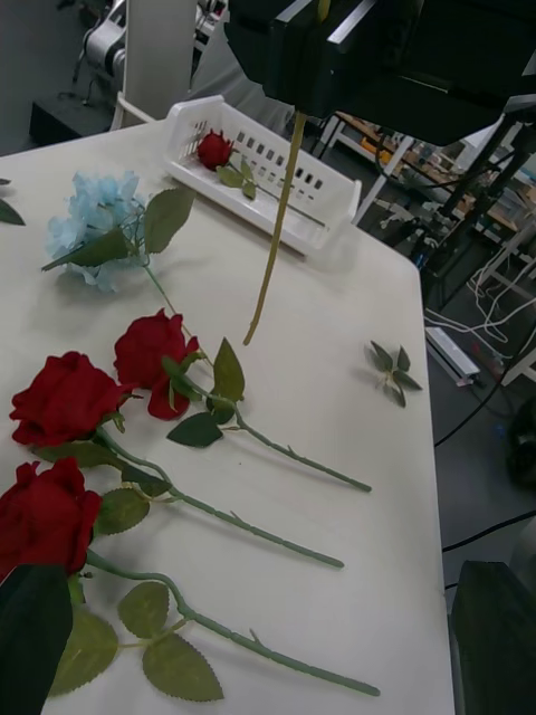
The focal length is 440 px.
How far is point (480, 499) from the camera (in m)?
1.809
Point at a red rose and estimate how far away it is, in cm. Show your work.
Location: (216, 146)
Edge pixels: (201, 163), (226, 139)
Size in pixels = sqrt((226 - 201)^2 + (163 - 139)^2) = 35 px
Real size: about 7.0 cm
Depth = focal length * real size / size in pixels = 440 * 7.0 / 35 = 88.0 cm
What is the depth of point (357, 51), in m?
0.131
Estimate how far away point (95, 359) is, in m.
0.439
